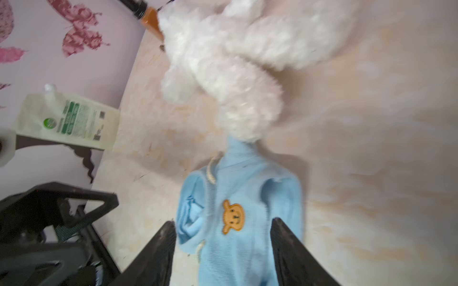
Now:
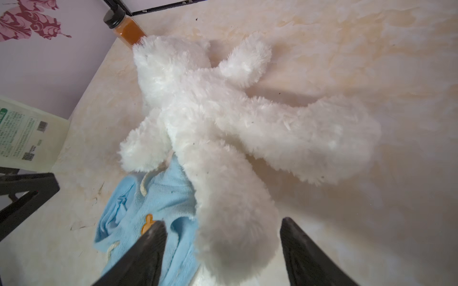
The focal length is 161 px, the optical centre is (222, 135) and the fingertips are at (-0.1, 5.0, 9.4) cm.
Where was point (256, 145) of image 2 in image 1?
[258, 50]
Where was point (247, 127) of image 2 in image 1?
[250, 40]
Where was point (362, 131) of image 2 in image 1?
out of view
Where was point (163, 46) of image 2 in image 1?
[179, 6]
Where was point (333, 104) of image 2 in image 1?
out of view
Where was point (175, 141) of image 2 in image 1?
[198, 68]
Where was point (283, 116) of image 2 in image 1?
[277, 17]
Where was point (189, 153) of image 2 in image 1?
[209, 71]
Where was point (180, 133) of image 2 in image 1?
[200, 60]
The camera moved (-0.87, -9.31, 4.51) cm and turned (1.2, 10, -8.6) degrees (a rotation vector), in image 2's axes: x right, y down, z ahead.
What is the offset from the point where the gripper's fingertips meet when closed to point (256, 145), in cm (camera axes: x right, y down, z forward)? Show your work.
Same point in image 1: (258, 50)
Lens distortion: small, but non-square pixels can throw off triangulation
Depth by eye ~ 15.2 cm
Right of the camera = (x - centre x) * depth / focal length = (256 - 222) * 15.2 / 161 = 3.2 cm
Down from the camera = (y - centre y) * depth / focal length = (145 - 135) * 15.2 / 161 = 0.9 cm
Offset = (right, down, depth) - fingertips = (3.2, 0.9, 15.2) - (-0.1, 5.0, 9.4) = (3.3, -4.1, 5.8) cm
Would the fingertips close on that exact spot? no
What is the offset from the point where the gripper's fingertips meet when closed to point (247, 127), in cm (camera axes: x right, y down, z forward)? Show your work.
Same point in image 1: (250, 40)
Lens distortion: small, but non-square pixels can throw off triangulation
Depth by eye ~ 15.6 cm
Right of the camera = (x - centre x) * depth / focal length = (247 - 222) * 15.6 / 161 = 2.4 cm
Down from the camera = (y - centre y) * depth / focal length = (127 - 135) * 15.6 / 161 = -0.8 cm
Offset = (right, down, depth) - fingertips = (2.4, -0.8, 15.6) - (-0.1, 5.0, 9.4) = (2.5, -5.8, 6.2) cm
Would the fingertips close on that exact spot? no
